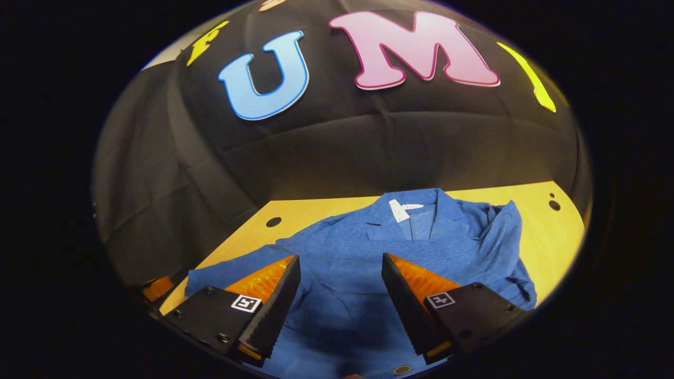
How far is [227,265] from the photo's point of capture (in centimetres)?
31.1

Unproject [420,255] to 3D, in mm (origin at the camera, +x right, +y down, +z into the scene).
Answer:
(141, 119, 245)

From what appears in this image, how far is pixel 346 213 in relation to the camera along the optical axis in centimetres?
43.2

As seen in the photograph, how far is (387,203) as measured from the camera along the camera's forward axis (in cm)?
41.8

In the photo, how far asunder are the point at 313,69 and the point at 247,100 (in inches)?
8.62

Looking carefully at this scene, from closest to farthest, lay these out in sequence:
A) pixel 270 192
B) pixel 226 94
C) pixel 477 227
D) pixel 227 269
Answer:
pixel 477 227, pixel 227 269, pixel 226 94, pixel 270 192

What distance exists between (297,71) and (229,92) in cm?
24.3

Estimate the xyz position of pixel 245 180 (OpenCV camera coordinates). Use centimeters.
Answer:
(-36.3, -5.8, 58.9)

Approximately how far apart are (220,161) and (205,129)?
16.4cm

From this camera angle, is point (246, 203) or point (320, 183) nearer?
point (320, 183)

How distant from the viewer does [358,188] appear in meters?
0.492

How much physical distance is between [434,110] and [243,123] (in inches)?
21.10

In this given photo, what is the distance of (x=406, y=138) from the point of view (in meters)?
0.357

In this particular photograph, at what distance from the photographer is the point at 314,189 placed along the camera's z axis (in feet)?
1.771

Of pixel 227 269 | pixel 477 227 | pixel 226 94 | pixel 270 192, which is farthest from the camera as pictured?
pixel 270 192

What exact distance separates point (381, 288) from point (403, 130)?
366 mm

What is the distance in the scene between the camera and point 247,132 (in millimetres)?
449

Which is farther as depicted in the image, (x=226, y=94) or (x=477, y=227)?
(x=226, y=94)

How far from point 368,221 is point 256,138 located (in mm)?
428

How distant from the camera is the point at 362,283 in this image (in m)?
0.228

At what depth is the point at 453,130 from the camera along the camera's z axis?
11.85 inches

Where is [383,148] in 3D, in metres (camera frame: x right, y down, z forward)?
(0.110, -0.127, 0.391)

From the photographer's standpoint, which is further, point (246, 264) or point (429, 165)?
point (429, 165)
